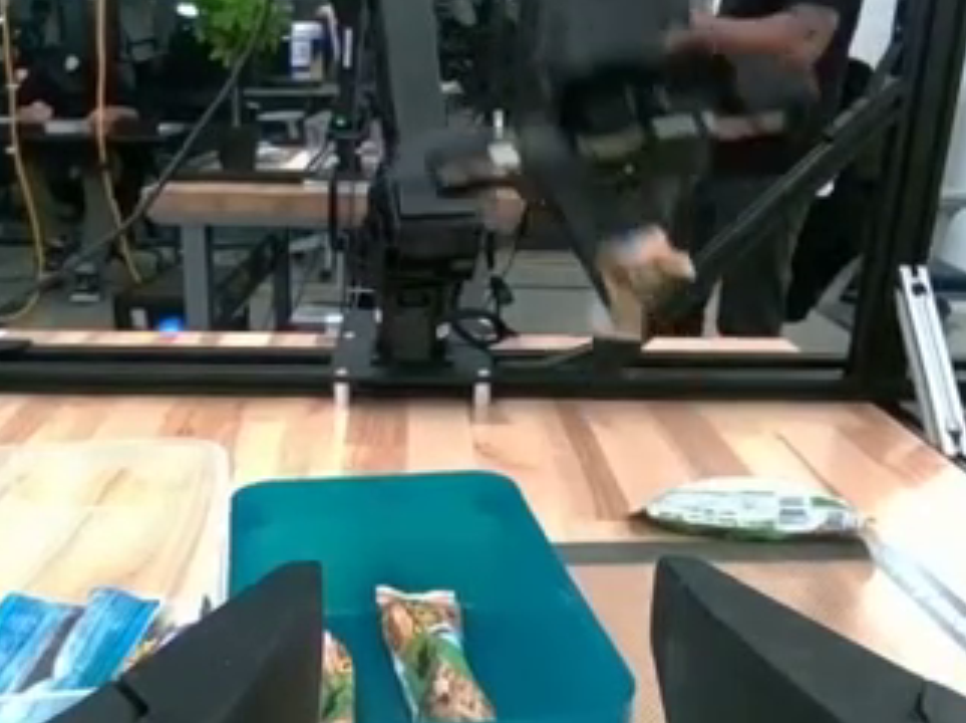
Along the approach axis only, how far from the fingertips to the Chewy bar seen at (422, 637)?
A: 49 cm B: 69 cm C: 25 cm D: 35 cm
C

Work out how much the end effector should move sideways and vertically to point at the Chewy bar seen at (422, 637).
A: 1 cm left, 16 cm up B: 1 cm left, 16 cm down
B

